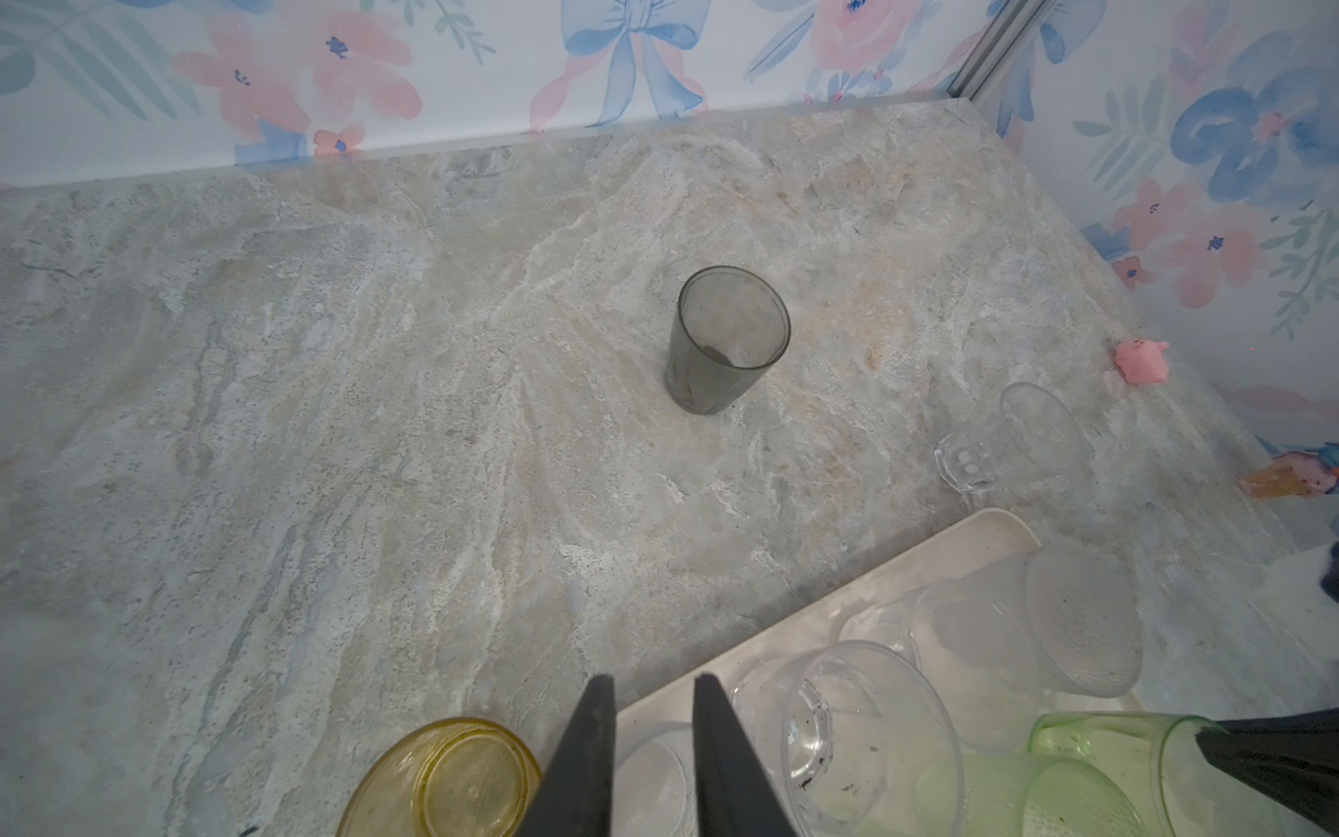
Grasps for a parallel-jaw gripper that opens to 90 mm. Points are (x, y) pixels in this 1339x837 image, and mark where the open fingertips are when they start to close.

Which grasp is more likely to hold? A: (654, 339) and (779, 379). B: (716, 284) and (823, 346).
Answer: A

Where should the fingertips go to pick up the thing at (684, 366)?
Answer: [[662, 309], [777, 379]]

